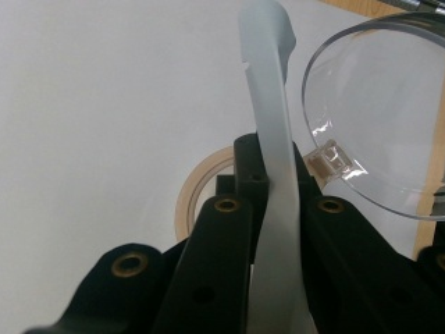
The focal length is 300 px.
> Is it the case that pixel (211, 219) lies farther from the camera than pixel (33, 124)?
No.
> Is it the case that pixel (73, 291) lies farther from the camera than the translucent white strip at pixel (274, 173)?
Yes.
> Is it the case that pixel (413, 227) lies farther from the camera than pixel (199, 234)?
Yes.
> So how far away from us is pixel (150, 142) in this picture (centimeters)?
25.7 cm.
